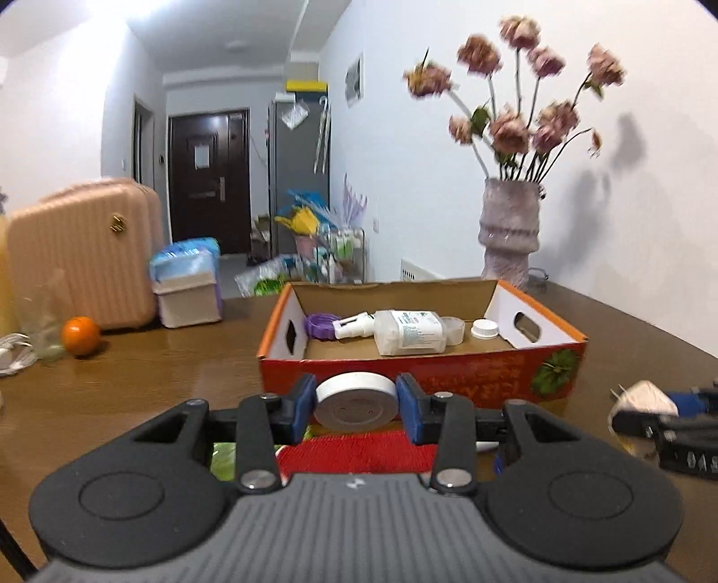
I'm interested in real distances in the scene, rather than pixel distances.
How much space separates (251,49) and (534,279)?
402.1 cm

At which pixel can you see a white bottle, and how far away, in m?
(406,332), 0.397 m

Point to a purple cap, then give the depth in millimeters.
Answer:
(320, 324), 459 millimeters

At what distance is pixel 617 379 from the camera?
0.33 meters

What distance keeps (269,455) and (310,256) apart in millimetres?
2623

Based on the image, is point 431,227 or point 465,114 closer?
point 465,114

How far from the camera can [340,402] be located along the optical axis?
0.442 ft

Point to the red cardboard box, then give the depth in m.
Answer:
[448,374], 0.283 m

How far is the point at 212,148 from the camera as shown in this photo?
400.9 cm

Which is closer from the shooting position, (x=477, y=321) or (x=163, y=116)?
(x=477, y=321)

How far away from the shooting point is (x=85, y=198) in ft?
1.21

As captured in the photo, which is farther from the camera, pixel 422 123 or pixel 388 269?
pixel 388 269

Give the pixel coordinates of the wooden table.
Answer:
(157, 381)

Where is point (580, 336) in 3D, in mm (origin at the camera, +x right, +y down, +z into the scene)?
(237, 40, 300)

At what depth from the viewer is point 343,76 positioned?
2.28 meters

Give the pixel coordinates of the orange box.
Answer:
(422, 374)

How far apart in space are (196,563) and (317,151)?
3181 mm

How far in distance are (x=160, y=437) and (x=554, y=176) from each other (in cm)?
90.9

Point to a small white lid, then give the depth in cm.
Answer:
[483,329], 45.4 cm

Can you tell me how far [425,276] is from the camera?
4.745 ft

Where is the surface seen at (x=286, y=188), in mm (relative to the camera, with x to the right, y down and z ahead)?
(-649, -1010, 2892)

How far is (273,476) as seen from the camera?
0.199 ft

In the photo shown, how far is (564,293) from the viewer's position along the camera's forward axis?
2.184 ft
